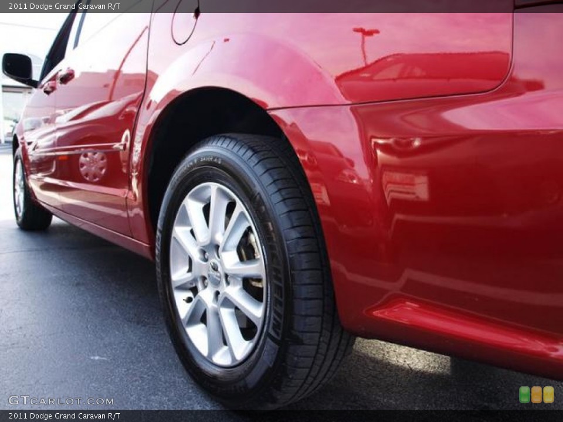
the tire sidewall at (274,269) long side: 0.6 m.
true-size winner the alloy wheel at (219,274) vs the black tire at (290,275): The black tire.
